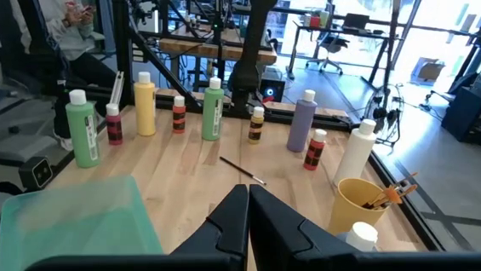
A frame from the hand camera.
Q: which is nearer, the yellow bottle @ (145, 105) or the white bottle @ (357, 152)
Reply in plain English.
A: Measured from the camera, the closer of the yellow bottle @ (145, 105) and the white bottle @ (357, 152) is the white bottle.
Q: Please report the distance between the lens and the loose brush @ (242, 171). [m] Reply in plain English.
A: The loose brush @ (242, 171) has a depth from the camera of 0.643 m.
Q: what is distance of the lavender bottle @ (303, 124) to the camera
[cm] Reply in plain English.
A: The lavender bottle @ (303, 124) has a depth from the camera of 70.5 cm.
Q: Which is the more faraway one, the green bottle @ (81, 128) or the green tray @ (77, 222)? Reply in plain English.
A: In this photo, of the green bottle @ (81, 128) and the green tray @ (77, 222), the more distant one is the green bottle.
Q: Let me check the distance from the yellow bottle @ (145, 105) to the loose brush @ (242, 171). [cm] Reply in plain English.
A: Measured point to point, the yellow bottle @ (145, 105) and the loose brush @ (242, 171) are 29.1 cm apart.
